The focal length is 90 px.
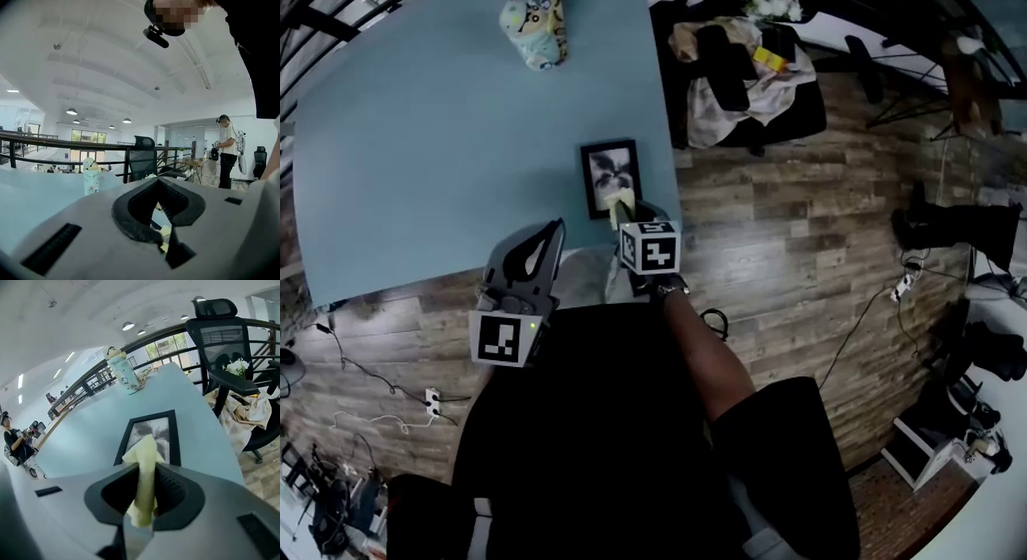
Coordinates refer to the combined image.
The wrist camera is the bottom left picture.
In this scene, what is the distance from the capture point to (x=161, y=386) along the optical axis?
1.072ft

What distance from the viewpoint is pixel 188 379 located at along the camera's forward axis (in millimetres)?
276

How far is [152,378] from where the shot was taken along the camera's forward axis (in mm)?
447

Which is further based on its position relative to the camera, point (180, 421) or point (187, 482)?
point (180, 421)

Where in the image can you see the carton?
(124, 374)

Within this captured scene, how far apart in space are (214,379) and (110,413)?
0.442 m

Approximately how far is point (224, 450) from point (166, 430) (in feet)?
0.329

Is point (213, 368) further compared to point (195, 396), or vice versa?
point (213, 368)

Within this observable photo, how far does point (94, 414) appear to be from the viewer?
16.06 inches

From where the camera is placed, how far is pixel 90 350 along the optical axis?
3.794 m

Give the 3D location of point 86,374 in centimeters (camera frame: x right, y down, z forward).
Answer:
(-68.7, -56.2, 97.5)

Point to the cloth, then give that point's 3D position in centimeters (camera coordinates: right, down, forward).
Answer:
(145, 471), at (0.5, 5.7, 9.1)

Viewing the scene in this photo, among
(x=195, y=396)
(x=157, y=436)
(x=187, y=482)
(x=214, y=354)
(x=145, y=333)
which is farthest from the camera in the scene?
(x=145, y=333)

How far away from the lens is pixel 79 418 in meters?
0.483

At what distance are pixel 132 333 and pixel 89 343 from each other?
11.072ft

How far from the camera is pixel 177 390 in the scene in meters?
0.257

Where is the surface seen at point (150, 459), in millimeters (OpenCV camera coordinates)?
(11, 45, 97)

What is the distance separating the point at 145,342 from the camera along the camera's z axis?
64.7 centimetres

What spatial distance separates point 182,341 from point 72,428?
260.28 inches
